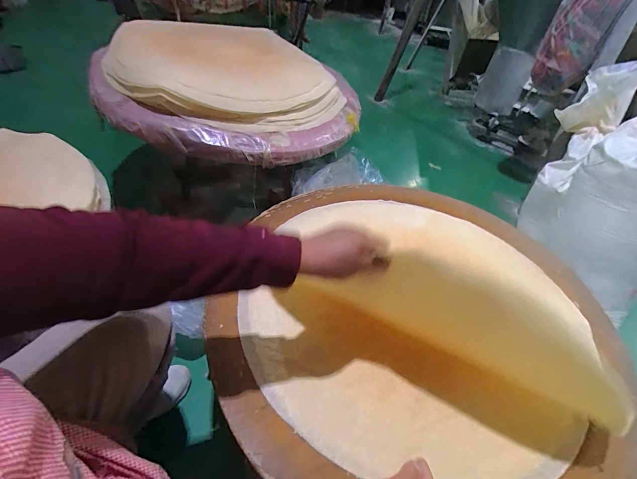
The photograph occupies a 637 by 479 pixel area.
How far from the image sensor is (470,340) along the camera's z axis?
0.543m

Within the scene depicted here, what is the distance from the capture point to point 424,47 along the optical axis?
2476 millimetres

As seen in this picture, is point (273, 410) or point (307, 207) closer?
point (273, 410)

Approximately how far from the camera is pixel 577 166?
110.3 centimetres

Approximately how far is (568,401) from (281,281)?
1.503 feet

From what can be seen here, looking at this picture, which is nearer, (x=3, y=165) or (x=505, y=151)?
(x=3, y=165)

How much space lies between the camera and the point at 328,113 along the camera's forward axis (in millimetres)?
965

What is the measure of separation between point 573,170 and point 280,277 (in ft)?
3.917

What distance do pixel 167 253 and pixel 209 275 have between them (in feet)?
0.160

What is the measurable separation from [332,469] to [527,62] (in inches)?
73.06

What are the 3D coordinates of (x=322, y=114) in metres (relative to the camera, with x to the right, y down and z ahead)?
(0.011, -0.360, 0.954)

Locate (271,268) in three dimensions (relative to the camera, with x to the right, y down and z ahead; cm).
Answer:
(-5.4, 3.3, 38.1)

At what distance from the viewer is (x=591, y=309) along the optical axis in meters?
0.693

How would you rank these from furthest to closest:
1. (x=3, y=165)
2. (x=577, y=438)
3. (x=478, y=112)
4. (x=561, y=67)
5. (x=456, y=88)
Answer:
(x=456, y=88) → (x=478, y=112) → (x=561, y=67) → (x=3, y=165) → (x=577, y=438)

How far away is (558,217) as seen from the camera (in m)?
1.100

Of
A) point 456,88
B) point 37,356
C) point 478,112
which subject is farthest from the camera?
point 456,88

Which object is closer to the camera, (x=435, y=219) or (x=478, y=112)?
(x=435, y=219)

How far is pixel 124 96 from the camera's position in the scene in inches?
33.05

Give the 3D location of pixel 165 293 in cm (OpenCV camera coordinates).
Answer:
(-16.8, 5.9, 36.0)

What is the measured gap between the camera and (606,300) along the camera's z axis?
1.000 m

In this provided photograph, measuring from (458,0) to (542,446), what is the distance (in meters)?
2.298

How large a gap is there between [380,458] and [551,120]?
5.737 ft

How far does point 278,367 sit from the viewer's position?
52.1 centimetres
